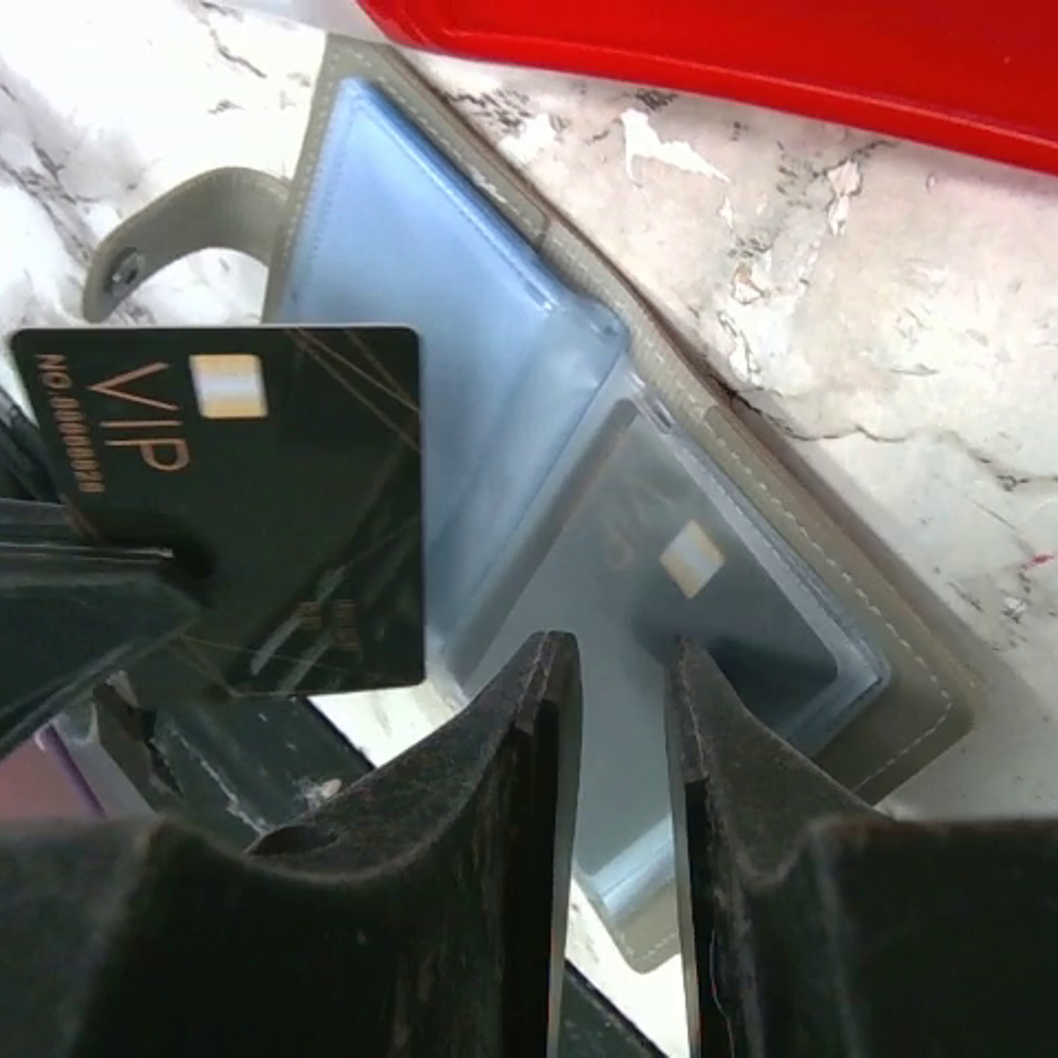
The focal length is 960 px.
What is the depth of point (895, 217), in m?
0.123
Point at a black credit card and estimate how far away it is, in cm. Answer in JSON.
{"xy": [230, 430], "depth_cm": 14.2}
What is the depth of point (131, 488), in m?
0.146
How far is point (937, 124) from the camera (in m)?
0.083
